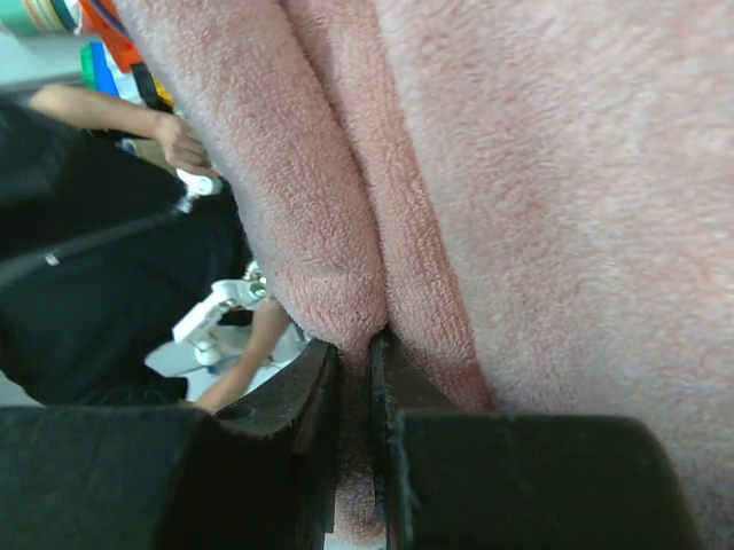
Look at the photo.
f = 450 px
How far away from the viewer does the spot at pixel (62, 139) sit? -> Its depth is about 154 mm.
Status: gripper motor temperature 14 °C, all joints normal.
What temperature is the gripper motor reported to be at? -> The gripper motor is reported to be at 14 °C.
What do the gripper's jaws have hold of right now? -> The jaws are pinching a fold of soft pink towel.
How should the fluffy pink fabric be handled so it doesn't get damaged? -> Grip a fold of it firmly but gently, and lift slowly so the loops don't snag.
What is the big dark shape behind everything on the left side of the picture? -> It is a person in dark clothing, blurred in the background.
